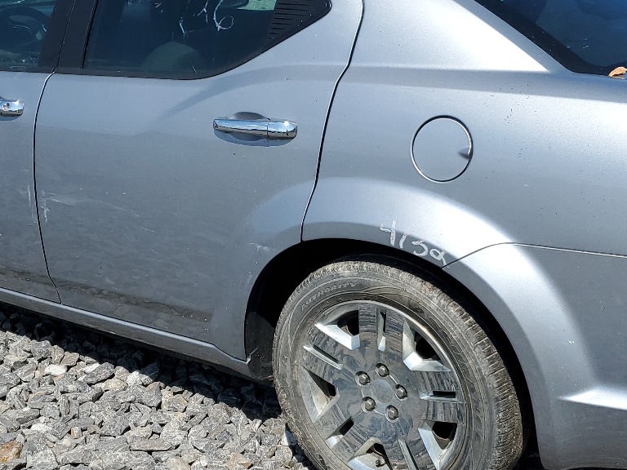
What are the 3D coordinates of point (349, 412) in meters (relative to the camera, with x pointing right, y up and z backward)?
(0.11, -0.53, -3.19)

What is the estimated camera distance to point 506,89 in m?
2.74

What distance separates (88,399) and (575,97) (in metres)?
2.22

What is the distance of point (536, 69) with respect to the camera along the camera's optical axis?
9.12ft

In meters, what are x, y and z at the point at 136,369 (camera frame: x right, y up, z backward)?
(-0.69, -0.53, -4.23)

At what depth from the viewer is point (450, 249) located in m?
2.76

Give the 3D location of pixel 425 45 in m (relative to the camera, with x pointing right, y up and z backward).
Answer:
(0.31, 0.52, -2.93)

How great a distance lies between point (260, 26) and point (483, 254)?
104cm

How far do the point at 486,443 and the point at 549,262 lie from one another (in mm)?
569

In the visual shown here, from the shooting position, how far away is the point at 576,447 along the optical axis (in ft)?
9.20

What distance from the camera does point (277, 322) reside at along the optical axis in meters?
3.34

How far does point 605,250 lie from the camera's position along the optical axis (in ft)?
8.45

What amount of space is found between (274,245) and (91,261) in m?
0.83

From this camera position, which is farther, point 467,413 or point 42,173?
point 42,173

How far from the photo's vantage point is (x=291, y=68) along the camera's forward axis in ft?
10.2

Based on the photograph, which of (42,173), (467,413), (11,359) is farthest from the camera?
(11,359)

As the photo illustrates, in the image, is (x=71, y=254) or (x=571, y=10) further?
(x=71, y=254)

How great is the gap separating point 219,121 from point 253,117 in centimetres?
12

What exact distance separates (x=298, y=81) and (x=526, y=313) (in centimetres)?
94

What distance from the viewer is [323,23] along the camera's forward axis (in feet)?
10.2

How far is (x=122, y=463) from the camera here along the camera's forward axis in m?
3.59

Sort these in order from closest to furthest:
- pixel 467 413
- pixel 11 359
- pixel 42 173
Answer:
pixel 467 413 < pixel 42 173 < pixel 11 359

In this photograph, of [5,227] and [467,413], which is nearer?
[467,413]
